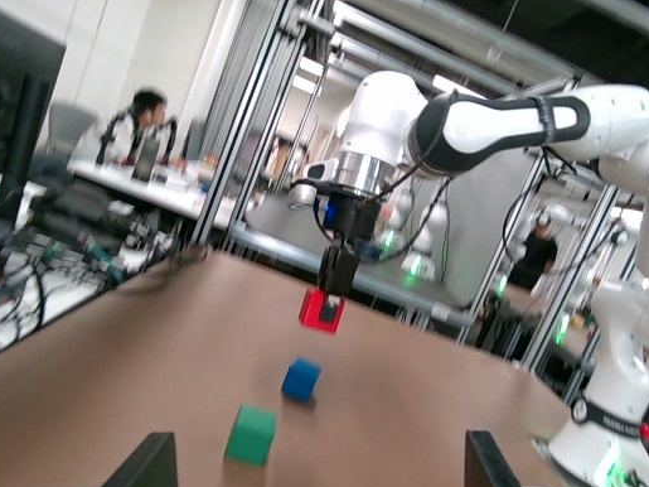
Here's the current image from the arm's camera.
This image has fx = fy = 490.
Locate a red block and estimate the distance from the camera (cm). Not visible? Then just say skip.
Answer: (321, 310), 67 cm
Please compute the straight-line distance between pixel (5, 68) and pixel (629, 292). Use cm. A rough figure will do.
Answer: 131
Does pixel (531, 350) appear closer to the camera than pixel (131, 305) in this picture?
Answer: No.
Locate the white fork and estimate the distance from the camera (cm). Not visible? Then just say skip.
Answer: skip
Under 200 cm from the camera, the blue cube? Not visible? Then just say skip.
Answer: Yes.
